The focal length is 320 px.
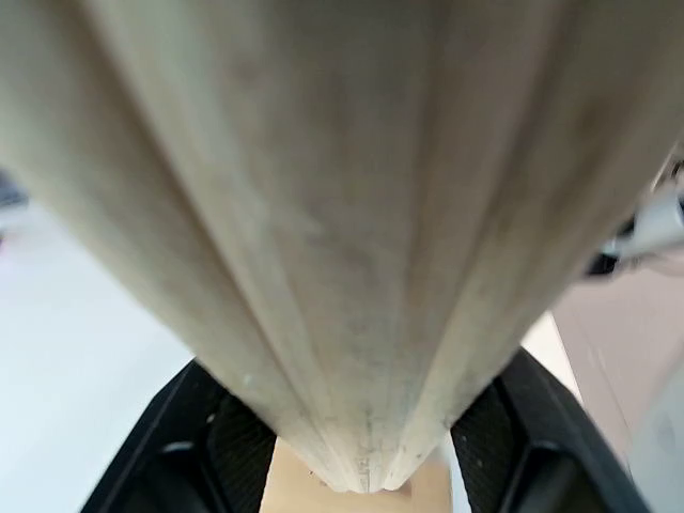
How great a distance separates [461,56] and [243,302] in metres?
0.045

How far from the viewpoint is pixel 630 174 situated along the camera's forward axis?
0.143 feet

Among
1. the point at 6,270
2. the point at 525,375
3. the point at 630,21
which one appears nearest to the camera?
the point at 630,21

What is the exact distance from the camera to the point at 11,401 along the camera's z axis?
1.023 ft

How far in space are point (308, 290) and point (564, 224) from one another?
38 millimetres

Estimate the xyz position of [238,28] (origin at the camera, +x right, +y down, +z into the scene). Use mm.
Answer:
(-13, -28, 36)

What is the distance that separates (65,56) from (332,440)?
0.079 m

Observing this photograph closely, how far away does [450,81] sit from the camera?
0.037m

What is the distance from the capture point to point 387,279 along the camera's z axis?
4.9 centimetres

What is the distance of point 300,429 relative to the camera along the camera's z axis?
0.072 metres

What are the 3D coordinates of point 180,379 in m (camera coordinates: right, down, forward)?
(-0.033, 0.020, 0.062)

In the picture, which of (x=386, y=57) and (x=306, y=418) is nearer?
(x=386, y=57)

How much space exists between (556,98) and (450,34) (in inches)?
0.58

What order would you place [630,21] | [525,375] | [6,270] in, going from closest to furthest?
[630,21] < [525,375] < [6,270]

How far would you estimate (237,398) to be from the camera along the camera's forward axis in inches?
2.46

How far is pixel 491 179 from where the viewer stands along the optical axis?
0.137 feet

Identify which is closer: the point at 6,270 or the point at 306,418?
the point at 306,418

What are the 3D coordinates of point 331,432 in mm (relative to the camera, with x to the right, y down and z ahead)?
(-5, 34, 72)

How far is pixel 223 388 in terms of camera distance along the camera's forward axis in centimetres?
6.0

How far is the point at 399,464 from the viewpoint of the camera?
0.082 m

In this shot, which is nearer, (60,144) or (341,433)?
(60,144)
